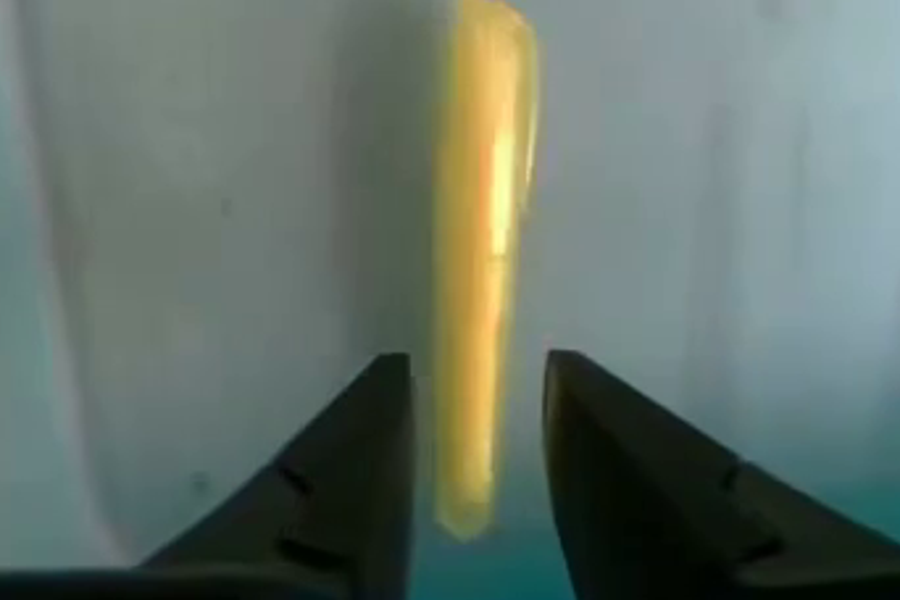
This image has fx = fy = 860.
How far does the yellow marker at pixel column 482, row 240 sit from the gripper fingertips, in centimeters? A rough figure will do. 3 cm
